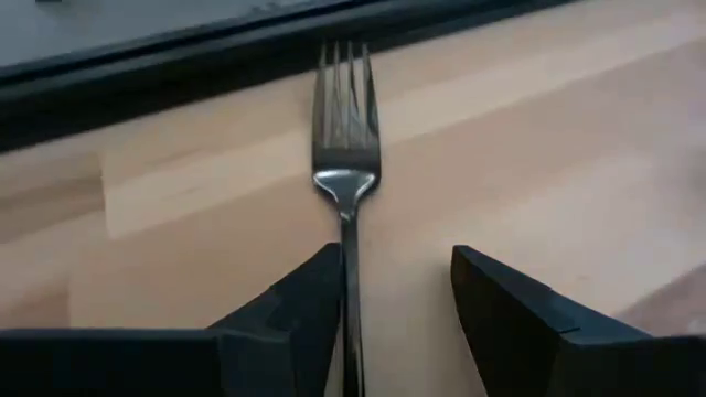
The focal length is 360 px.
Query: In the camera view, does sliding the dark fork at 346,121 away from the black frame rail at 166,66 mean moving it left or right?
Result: Right.
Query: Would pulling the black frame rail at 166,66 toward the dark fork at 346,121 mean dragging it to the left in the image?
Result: No.
